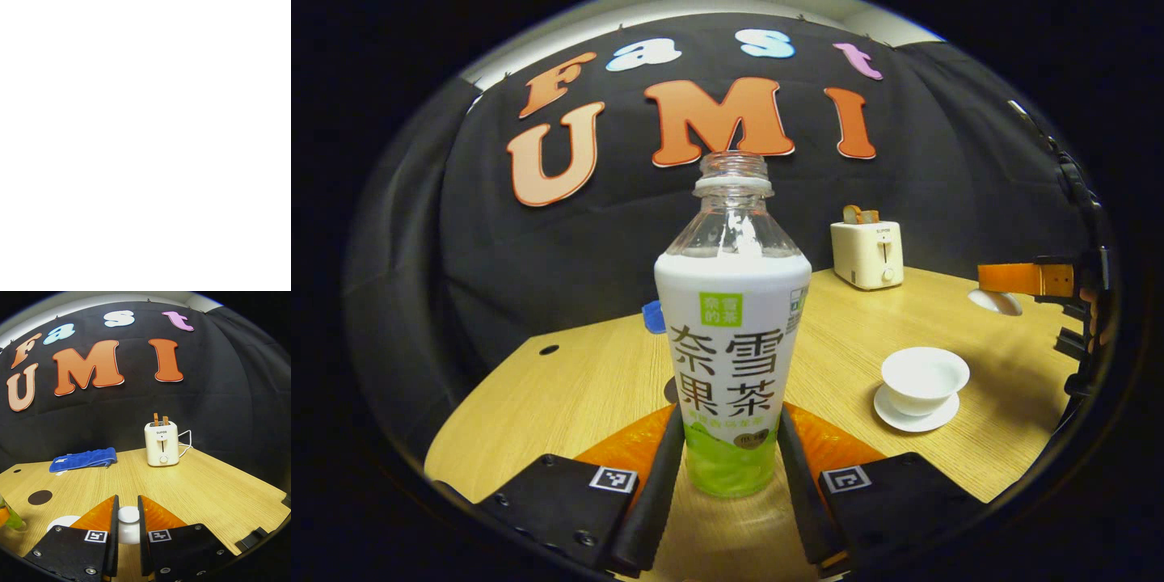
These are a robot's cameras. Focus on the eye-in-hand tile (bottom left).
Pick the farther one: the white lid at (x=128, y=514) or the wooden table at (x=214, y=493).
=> the wooden table
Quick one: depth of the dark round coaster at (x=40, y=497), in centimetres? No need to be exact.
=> about 29 centimetres
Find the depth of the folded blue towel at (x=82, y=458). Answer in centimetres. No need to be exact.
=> about 62 centimetres
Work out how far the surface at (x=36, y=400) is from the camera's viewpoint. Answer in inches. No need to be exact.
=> about 22 inches
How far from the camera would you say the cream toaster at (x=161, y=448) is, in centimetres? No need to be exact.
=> about 49 centimetres
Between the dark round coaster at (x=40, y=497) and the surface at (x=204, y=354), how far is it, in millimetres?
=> about 1193 millimetres
